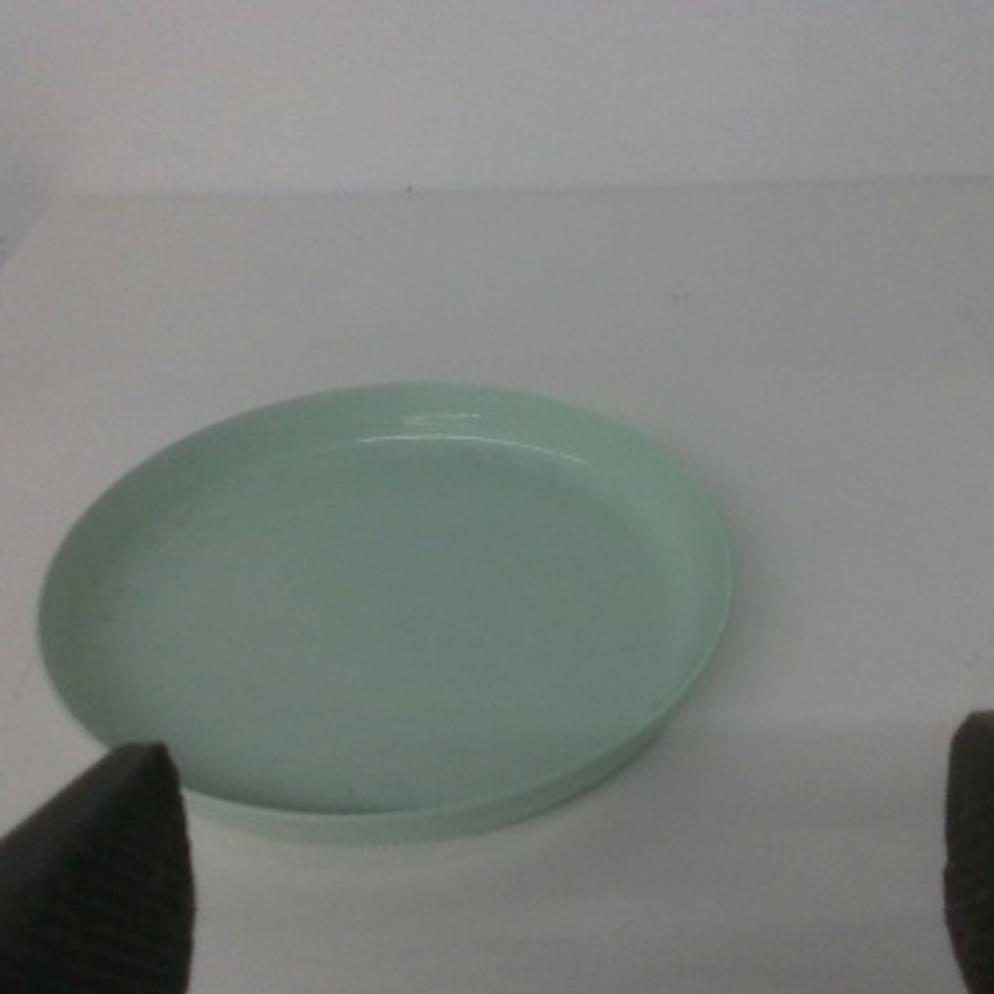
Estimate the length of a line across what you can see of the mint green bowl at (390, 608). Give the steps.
Real span ≈ 17.6 cm
Edges: (40, 612), (727, 612)
Apparent span = 727 - 40 = 687 px
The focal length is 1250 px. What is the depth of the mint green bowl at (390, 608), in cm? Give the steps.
Depth = focal length × real span / apparent span = 1250 × 17.6 / 687 = 32.0 cm
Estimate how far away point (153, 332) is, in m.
0.49
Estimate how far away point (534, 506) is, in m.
0.38
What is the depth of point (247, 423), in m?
0.40
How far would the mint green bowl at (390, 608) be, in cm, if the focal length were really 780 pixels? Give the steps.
Depth = focal length × real span / apparent span = 780 × 17.6 / 687 = 20.0 cm
